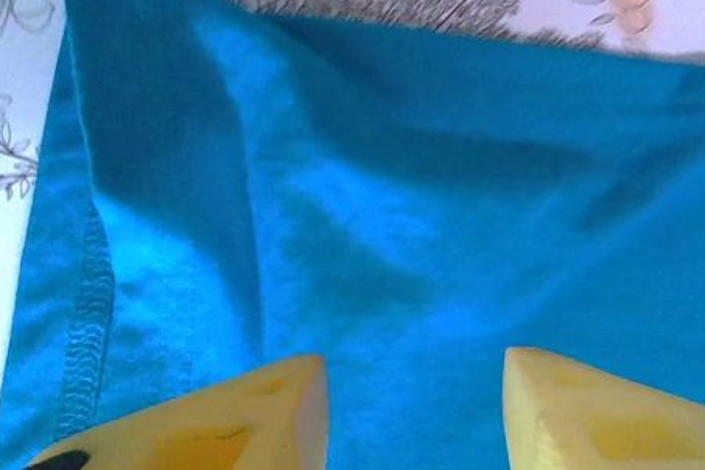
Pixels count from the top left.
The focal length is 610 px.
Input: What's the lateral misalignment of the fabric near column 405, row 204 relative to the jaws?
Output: 0.2 cm left.
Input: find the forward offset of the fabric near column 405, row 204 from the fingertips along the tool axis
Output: Roughly 6.1 cm.
